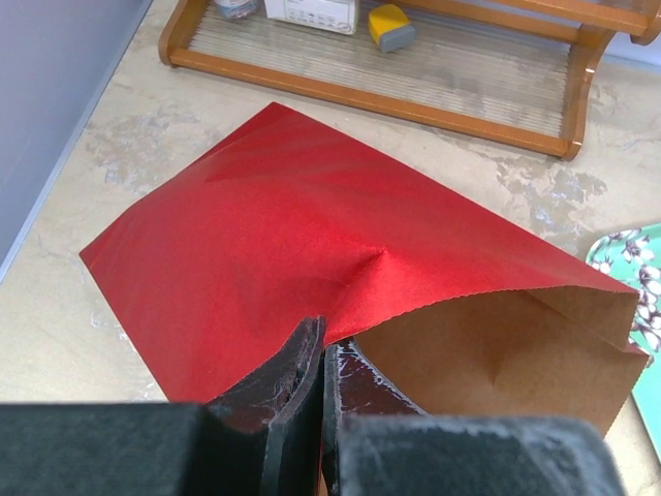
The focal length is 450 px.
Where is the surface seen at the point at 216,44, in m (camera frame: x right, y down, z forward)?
(-0.143, -0.254, 0.564)

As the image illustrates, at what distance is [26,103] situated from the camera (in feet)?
1.613

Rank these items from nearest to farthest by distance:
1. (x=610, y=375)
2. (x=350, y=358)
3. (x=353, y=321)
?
(x=350, y=358) < (x=353, y=321) < (x=610, y=375)

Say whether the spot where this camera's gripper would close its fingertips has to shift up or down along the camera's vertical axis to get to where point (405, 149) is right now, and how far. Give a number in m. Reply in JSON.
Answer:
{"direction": "up", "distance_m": 0.139}

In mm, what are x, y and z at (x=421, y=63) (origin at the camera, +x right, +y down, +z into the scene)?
(115, -230, 552)

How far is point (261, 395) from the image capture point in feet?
0.267

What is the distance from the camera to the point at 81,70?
0.552 metres

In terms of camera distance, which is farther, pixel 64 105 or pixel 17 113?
pixel 64 105

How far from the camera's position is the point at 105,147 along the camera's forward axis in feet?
1.695

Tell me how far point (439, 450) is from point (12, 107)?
585mm

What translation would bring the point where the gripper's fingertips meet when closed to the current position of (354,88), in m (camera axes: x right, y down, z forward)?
(0.029, -0.210, 0.368)

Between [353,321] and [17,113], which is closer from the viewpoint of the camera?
[353,321]

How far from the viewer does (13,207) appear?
19.69 inches

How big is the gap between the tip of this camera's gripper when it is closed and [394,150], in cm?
39.6

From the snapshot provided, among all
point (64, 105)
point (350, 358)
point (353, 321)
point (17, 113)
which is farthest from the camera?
point (64, 105)

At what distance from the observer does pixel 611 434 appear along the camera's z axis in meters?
0.406

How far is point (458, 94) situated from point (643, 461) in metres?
0.433

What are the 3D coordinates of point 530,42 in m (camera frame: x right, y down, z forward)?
(0.258, -0.265, 0.562)

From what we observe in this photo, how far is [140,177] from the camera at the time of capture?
1.650 feet

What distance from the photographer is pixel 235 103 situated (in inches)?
21.10

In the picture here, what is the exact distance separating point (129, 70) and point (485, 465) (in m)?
0.626

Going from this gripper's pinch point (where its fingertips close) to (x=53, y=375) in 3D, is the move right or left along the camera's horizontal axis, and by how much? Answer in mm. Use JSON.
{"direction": "left", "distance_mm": 264}

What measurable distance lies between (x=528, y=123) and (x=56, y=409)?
1.887ft

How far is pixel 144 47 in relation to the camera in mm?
565

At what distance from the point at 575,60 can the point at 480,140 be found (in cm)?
15.8

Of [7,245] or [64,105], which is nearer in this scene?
[7,245]

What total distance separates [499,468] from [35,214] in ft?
1.923
